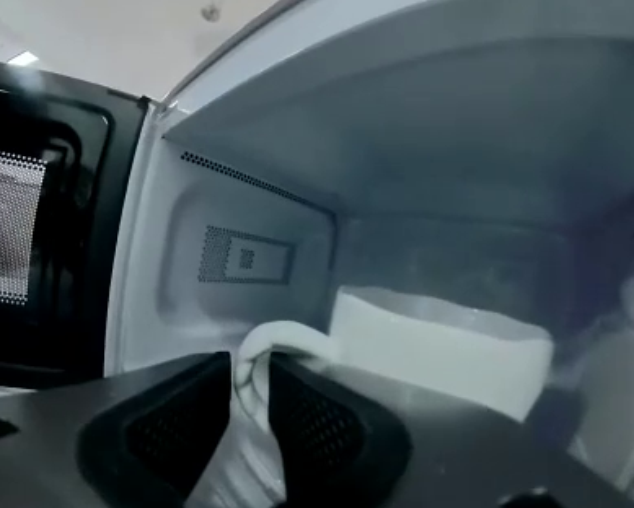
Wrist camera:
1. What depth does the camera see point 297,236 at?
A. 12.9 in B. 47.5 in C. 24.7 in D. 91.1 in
A
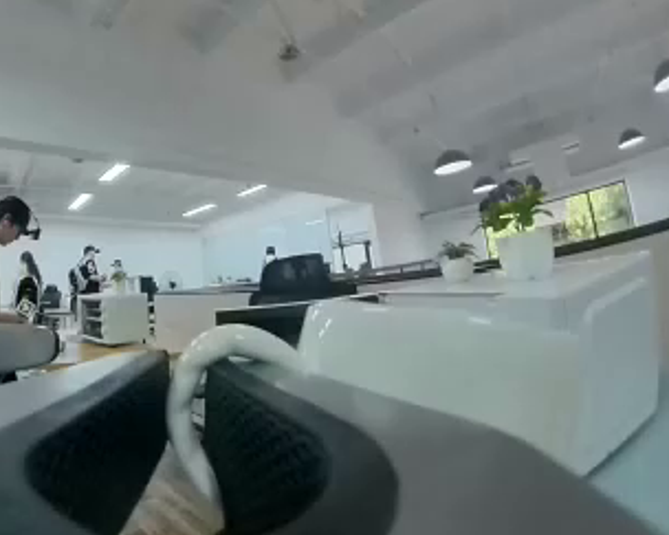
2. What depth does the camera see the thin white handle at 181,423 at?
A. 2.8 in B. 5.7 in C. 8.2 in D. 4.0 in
D
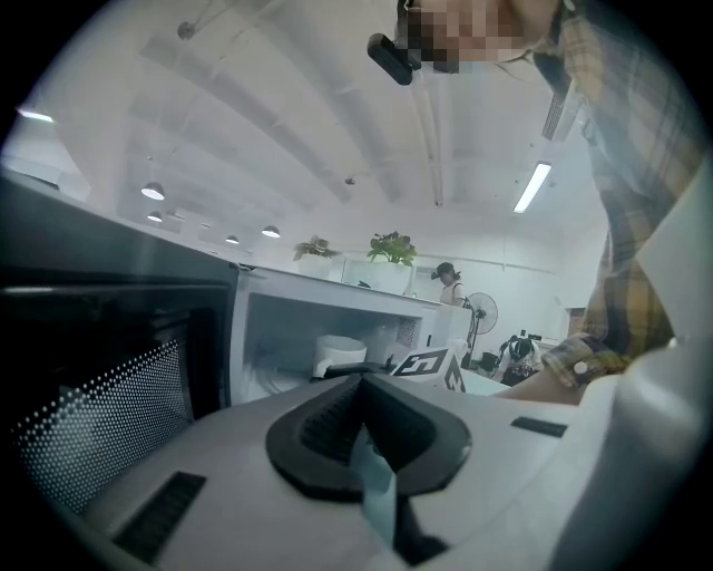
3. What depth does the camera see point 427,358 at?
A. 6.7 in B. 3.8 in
A
